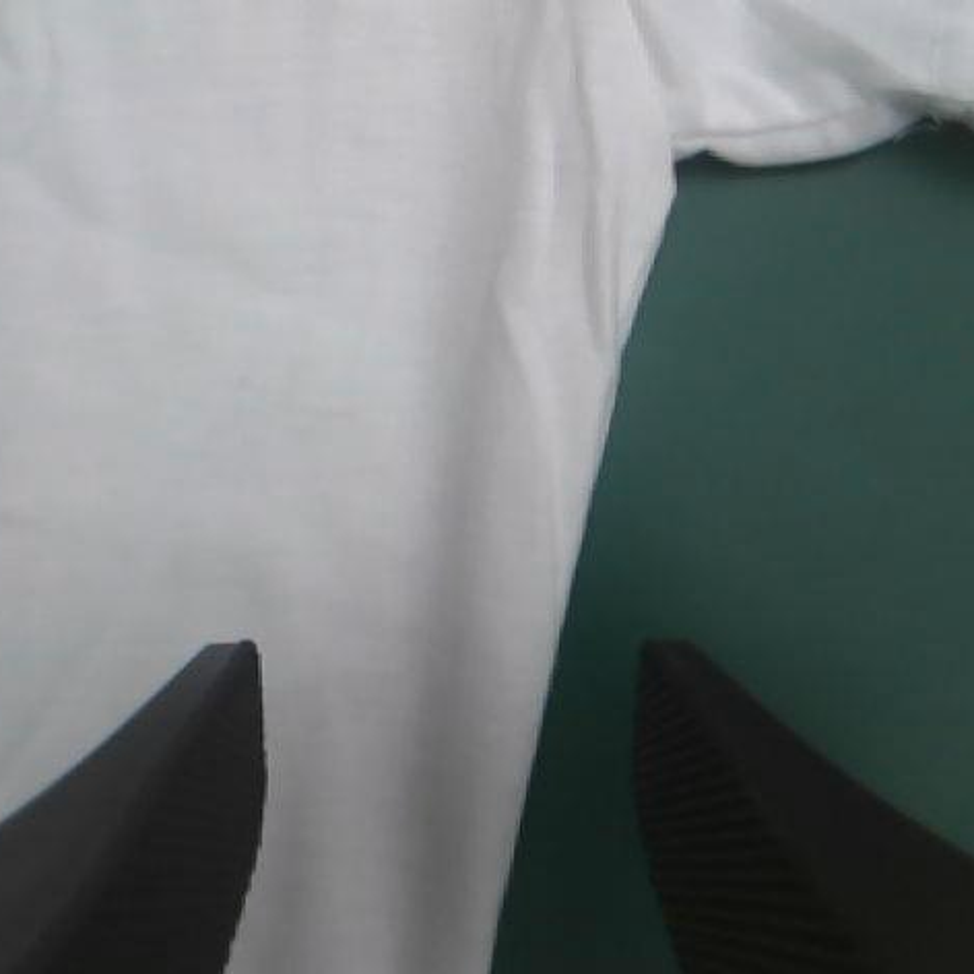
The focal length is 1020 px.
Operator: how much distance between gripper fingers and the sleeve at (884, 85)
Tell me briefly.
Robot: The sleeve at (884, 85) sits 132 mm from the gripper's fingertips.
